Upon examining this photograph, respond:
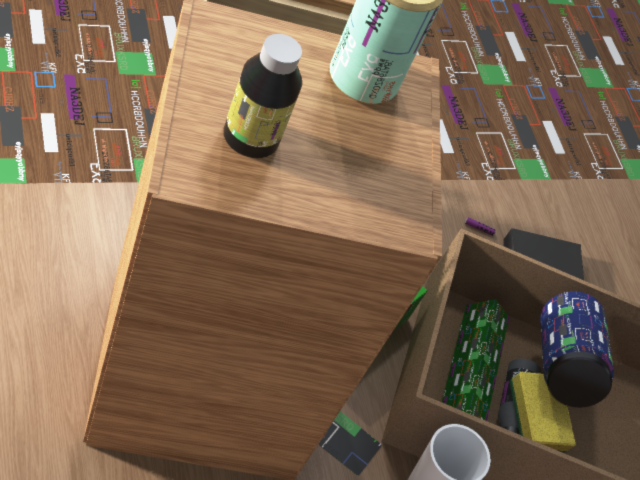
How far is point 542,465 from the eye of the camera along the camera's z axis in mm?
1263

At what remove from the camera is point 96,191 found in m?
1.416

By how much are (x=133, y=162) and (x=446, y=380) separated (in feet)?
4.077

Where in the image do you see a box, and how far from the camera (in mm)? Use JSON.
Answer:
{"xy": [476, 358], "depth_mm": 1365}

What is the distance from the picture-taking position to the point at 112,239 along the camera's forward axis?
138.1cm

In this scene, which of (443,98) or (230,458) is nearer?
(230,458)

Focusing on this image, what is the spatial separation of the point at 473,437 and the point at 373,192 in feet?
1.401

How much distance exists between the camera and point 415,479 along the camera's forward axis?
1.254m

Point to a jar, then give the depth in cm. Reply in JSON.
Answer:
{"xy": [576, 350], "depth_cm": 128.9}

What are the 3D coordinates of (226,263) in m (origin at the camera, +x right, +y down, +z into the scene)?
(-0.078, 0.020, 0.923)

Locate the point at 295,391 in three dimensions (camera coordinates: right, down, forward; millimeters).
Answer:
(-24, 151, 1093)

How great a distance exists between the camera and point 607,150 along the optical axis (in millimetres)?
2906

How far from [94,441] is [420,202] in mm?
501

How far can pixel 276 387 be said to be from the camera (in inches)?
42.85

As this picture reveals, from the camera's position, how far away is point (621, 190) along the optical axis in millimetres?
1693

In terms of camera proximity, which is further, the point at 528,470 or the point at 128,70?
the point at 128,70

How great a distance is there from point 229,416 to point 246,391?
0.059 m

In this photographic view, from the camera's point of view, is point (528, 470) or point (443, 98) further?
point (443, 98)

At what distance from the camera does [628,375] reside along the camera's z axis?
1.485 meters
